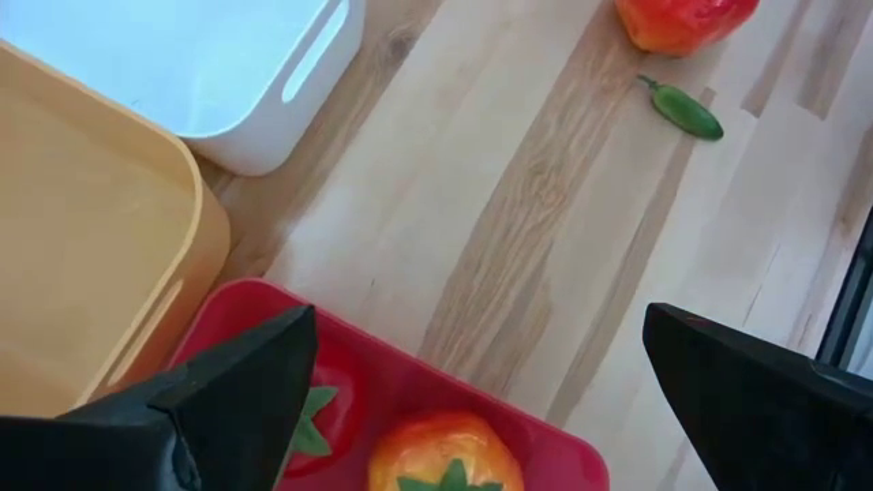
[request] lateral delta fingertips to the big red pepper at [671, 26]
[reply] 0.123 metres to the right to line up with the big red pepper at [671, 26].
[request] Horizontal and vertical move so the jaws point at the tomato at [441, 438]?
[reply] It needs 0.010 metres to the left and 0.085 metres down.
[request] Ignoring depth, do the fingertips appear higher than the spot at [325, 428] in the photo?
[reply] Yes.
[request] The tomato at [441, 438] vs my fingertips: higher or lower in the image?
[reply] In the image, the tomato at [441, 438] appears lower than the fingertips.
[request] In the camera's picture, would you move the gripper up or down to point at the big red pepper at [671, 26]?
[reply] It has to go up to point at the big red pepper at [671, 26].
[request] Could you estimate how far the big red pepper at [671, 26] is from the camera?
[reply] Roughly 0.252 metres.
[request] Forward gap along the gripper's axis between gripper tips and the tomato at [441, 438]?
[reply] Roughly 0.053 metres ahead of the tips.
